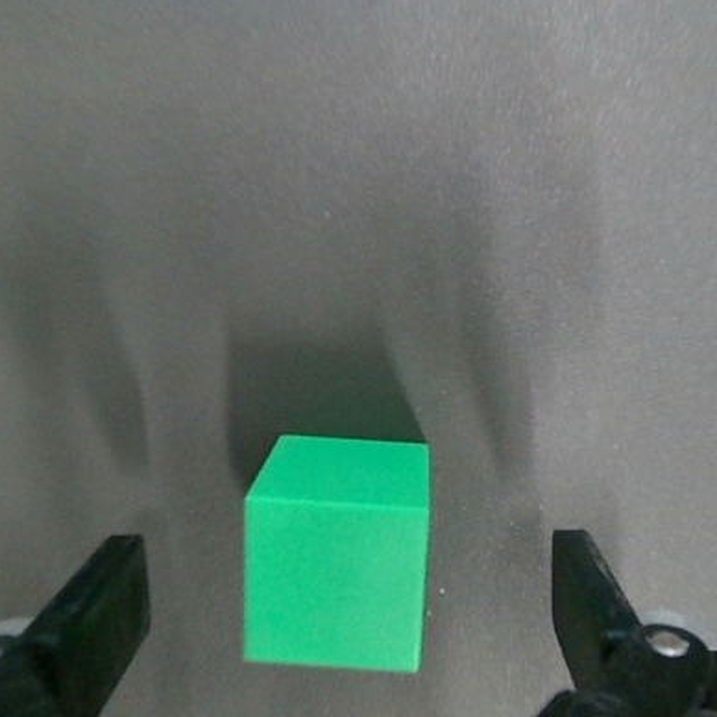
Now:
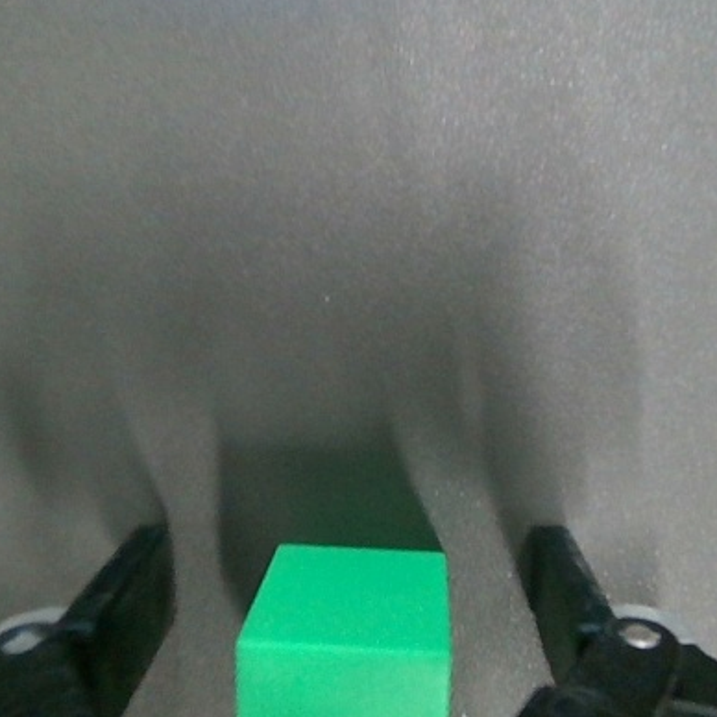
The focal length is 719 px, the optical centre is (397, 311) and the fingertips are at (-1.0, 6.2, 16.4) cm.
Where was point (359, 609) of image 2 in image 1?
[353, 479]
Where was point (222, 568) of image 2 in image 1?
[230, 455]
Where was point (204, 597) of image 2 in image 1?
[214, 482]
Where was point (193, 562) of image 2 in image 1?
[204, 450]
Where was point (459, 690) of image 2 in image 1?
[437, 568]
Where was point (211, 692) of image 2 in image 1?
[219, 565]
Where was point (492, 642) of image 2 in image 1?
[468, 525]
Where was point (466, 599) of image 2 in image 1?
[445, 486]
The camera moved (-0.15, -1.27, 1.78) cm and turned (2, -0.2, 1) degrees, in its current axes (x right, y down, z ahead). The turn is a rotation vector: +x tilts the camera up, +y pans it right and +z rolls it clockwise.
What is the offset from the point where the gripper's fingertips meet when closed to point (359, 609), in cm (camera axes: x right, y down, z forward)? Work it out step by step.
In image 1: (353, 479)
Lens distortion: small
Without the rotation = (353, 479) rotated by (-2, 0.2, -1) degrees = (358, 506)
Disparity in y = 506 − 609 = -103 px
Pixels from centre = 506 − 311 = 195 px
Depth = (focal length × move down − pixels from centre × move ahead) ÷ disparity = (719 × (-1.27) − 195 × 1.78) ÷ (-103) = (-913.13 − 347.1) ÷ (-103) = -1260.23 ÷ (-103) = 12.2 cm
Right of the camera = (x − centre x) × depth ÷ focal length = (359 − 397) × 12.2 ÷ 719 = -0.6 cm
Down from the camera = (y − centre y) × depth ÷ focal length = (609 − 311) × 12.2 ÷ 719 = 5.1 cm
From the fingertips = (right, down, depth) − fingertips = (-0.6, 5.1, 12.2) − (-1.0, 6.2, 16.4) = (0.4, -1.1, -4.2) cm
Between the fingers? maybe
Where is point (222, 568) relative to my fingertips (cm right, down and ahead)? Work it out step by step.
In image 1: (230, 455)
Lens distortion: small
Without the rotation = (230, 455) rotated by (-2, 0.2, -1) degrees = (234, 484)
Disparity in y = 484 − 568 = -84 px
Pixels from centre = 484 − 311 = 173 px
Depth = (focal length × move down − pixels from centre × move ahead) ÷ disparity = (719 × (-1.27) − 173 × 1.78) ÷ (-84) = (-913.13 − 307.94) ÷ (-84) = -1221.07 ÷ (-84) = 14.5 cm
Right of the camera = (x − centre x) × depth ÷ focal length = (222 − 397) × 14.5 ÷ 719 = -3.5 cm
Down from the camera = (y − centre y) × depth ÷ focal length = (568 − 311) × 14.5 ÷ 719 = 5.2 cm
From the fingertips = (right, down, depth) − fingertips = (-3.5, 5.2, 14.5) − (-1.0, 6.2, 16.4) = (-2.5, -1.0, -1.9) cm
Between the fingers? maybe
